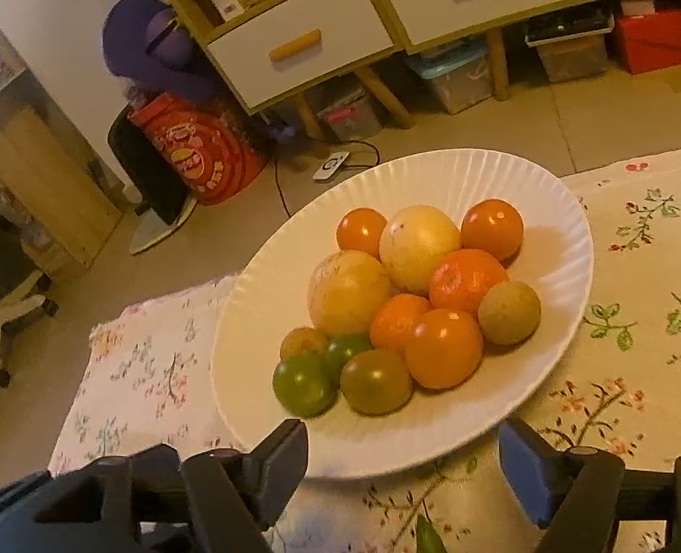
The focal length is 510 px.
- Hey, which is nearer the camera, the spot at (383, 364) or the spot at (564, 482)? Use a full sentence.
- Of the spot at (564, 482) and the spot at (383, 364), the one nearer the lens is the spot at (564, 482).
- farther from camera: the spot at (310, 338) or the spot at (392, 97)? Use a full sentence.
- Given the spot at (310, 338) and the spot at (392, 97), the farther one from the lens is the spot at (392, 97).
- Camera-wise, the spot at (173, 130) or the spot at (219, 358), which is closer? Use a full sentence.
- Looking at the spot at (173, 130) and the spot at (219, 358), what sits nearer the lens is the spot at (219, 358).
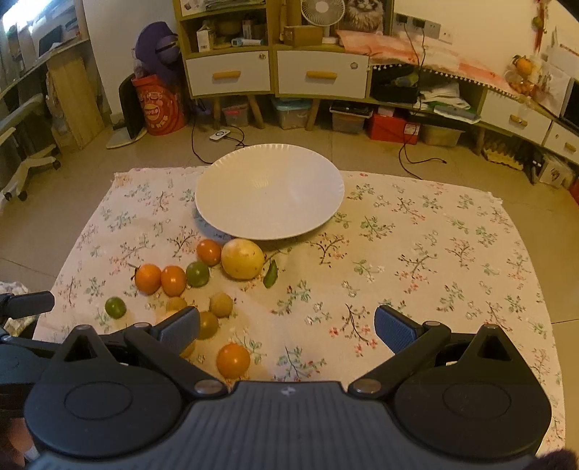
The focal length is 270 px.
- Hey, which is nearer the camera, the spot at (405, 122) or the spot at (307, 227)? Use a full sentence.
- Of the spot at (307, 227) and the spot at (405, 122), the one nearer the lens is the spot at (307, 227).
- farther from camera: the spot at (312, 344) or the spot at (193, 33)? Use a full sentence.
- Given the spot at (312, 344) and the spot at (193, 33), the farther one from the lens is the spot at (193, 33).
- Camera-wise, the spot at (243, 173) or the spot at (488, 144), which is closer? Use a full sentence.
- Looking at the spot at (243, 173) and the spot at (488, 144), what sits nearer the lens is the spot at (243, 173).
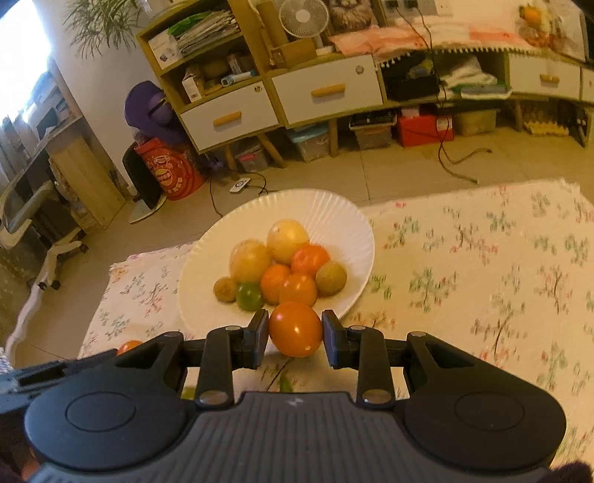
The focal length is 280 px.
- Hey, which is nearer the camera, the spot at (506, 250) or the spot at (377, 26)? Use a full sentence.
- Of the spot at (377, 26) and the spot at (506, 250), the one nearer the lens is the spot at (506, 250).
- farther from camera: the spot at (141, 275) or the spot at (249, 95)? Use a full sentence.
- Given the spot at (141, 275) and the spot at (249, 95), the farther one from the lens is the spot at (249, 95).
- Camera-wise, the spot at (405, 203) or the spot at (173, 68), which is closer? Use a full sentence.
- Looking at the spot at (405, 203) and the spot at (173, 68), what sits nearer the lens is the spot at (405, 203).
